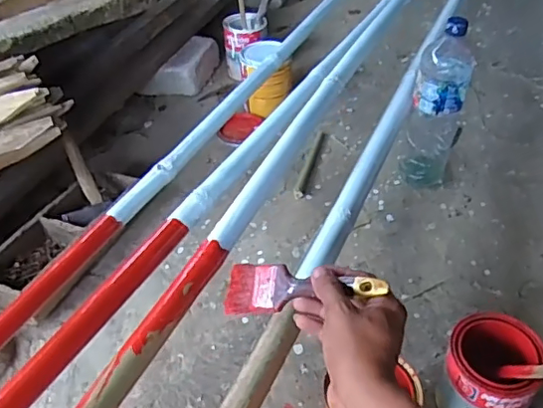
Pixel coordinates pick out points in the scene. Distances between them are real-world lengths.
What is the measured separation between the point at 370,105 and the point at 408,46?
28.8cm

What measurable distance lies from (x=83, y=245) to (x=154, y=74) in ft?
1.960

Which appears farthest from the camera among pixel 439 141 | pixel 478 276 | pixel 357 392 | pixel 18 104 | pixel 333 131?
pixel 333 131

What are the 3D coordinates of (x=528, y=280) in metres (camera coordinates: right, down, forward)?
(0.399, 0.118, 0.867)

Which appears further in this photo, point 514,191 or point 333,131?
point 333,131

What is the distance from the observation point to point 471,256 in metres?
0.913

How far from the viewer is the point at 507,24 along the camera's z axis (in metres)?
1.414

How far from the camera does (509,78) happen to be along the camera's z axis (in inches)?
49.41

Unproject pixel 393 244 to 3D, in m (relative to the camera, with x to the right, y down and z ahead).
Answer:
(0.206, 0.068, 0.944)

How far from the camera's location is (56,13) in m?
0.966

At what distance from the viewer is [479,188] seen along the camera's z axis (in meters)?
1.023

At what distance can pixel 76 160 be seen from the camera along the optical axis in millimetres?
957

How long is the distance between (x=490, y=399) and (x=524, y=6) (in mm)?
1200

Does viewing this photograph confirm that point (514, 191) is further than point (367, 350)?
Yes

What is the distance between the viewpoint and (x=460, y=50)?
854 millimetres

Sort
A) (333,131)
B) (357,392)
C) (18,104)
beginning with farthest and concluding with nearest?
(333,131)
(18,104)
(357,392)

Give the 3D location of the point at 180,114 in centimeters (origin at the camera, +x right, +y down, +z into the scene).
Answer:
(-19.6, -19.1, 120.2)

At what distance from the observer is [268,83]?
3.703ft

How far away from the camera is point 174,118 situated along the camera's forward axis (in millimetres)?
1194

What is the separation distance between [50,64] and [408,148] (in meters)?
0.683

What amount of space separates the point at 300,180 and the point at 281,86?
0.705ft

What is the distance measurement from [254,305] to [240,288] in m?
0.034

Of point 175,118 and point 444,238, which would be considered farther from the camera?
point 175,118
